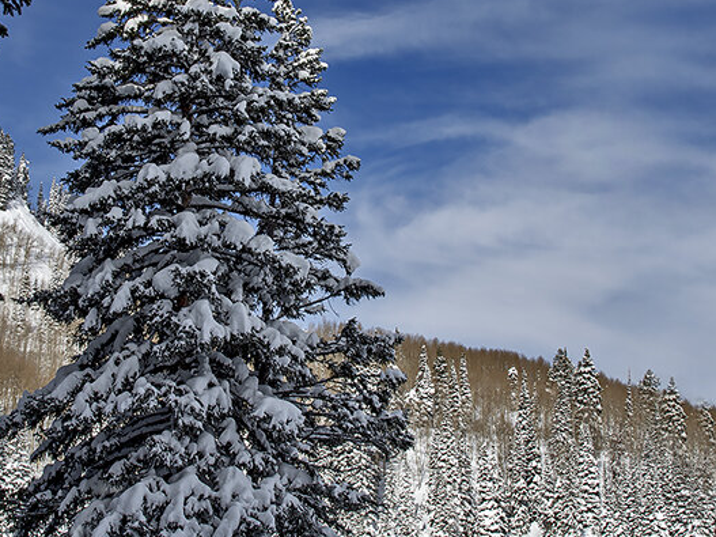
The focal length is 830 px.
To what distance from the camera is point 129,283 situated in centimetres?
994

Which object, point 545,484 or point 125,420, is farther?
point 545,484

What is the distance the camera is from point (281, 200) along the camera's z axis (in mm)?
11325

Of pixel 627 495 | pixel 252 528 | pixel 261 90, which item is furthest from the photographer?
pixel 627 495

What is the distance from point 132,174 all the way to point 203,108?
53.9 inches

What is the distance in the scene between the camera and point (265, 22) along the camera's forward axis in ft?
39.4

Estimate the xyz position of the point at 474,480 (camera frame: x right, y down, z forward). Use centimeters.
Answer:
(1027, 1924, 7881)

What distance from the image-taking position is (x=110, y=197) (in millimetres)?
10498

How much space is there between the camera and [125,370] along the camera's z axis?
967 cm

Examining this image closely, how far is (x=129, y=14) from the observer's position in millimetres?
12123

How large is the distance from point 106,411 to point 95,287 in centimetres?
167

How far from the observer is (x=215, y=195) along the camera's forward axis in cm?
1141

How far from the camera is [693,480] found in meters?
79.5

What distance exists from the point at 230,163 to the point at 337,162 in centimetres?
345

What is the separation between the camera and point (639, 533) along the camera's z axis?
79.4m

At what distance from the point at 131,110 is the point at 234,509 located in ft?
18.8

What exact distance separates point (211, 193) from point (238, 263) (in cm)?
128

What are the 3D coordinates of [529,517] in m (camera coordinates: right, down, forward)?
(15.94, 23.69, 83.49)

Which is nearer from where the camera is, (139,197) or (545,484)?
(139,197)

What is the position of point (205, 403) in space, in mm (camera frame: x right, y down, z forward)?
(-1757, 1525, 9411)

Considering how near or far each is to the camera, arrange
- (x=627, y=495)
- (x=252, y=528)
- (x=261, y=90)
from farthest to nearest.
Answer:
(x=627, y=495) → (x=261, y=90) → (x=252, y=528)

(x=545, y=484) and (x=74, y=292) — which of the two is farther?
(x=545, y=484)

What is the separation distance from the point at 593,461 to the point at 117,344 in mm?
75103
